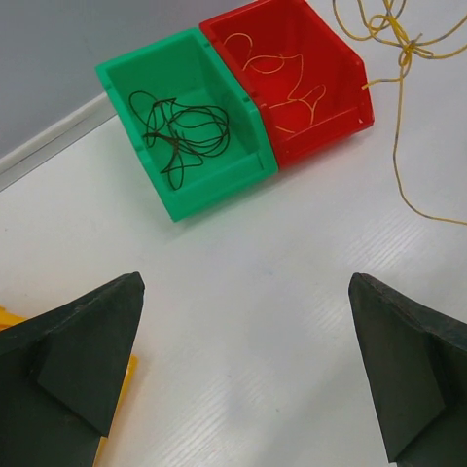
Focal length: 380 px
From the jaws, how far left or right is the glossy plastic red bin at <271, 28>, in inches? 0.8 inches to the right.
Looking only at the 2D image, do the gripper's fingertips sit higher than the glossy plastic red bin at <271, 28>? No.
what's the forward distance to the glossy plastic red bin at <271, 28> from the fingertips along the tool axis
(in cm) 39.4 centimetres.
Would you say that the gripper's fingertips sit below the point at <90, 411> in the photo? No.
